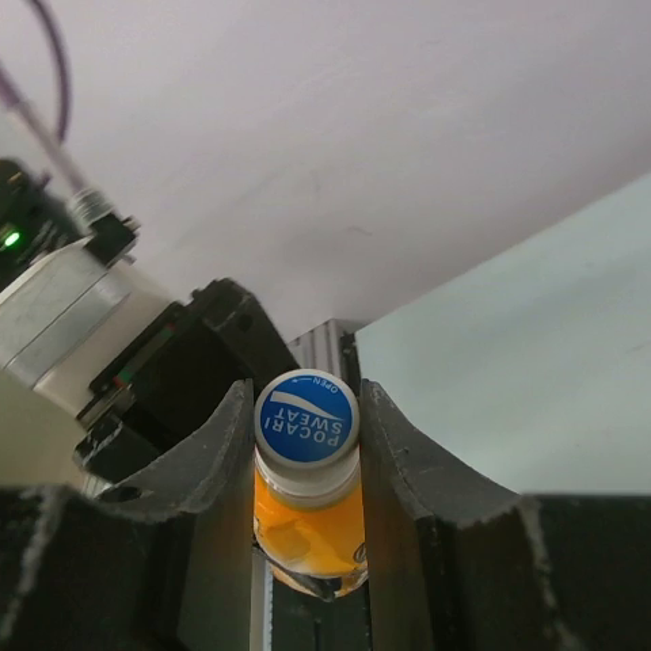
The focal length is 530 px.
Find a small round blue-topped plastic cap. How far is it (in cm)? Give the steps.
Location: (305, 410)
Endpoints: (307, 369), (307, 468)
Size in pixels = 468 − 369 = 99 px
True size ≈ 2.6 cm
Distance from the camera = focal length × true size ÷ size in pixels = 530 × 2.6 ÷ 99 = 13.9 cm
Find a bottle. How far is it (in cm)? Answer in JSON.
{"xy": [308, 521], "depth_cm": 15.7}
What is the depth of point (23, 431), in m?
1.32
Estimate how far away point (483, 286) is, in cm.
72.3
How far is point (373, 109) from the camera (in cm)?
66.9
